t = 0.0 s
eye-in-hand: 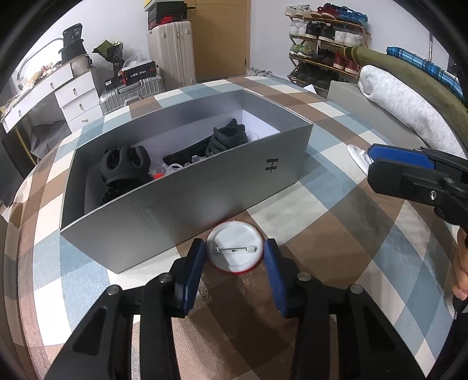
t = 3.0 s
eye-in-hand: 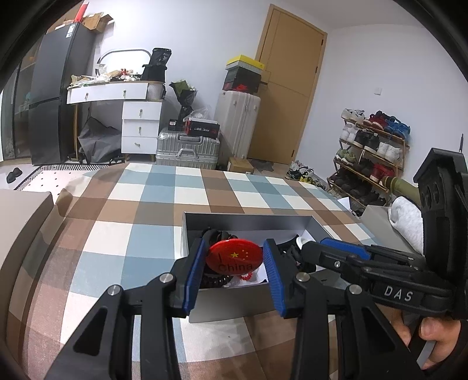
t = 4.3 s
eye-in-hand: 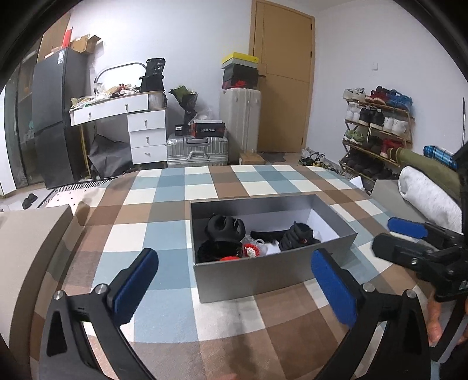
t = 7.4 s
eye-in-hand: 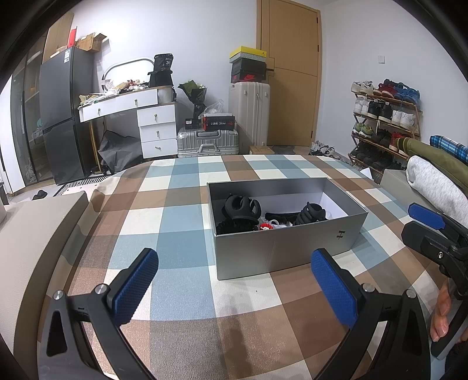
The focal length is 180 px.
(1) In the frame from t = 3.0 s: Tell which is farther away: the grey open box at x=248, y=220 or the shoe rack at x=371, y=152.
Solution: It would be the shoe rack.
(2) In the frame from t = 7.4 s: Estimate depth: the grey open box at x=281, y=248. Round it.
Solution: Close to 16 cm.
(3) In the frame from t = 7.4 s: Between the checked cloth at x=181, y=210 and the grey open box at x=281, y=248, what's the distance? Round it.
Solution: Looks like 17 cm.
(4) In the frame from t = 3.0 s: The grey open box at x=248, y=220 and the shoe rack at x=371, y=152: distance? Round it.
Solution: I'd say 142 cm.
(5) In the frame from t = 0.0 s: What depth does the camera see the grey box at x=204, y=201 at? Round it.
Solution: The camera is 11 cm from the grey box at x=204, y=201.
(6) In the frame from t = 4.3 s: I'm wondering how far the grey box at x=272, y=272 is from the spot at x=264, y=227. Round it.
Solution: That's roughly 10 cm.
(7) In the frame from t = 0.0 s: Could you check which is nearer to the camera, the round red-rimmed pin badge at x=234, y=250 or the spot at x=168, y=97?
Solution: It's the round red-rimmed pin badge at x=234, y=250.
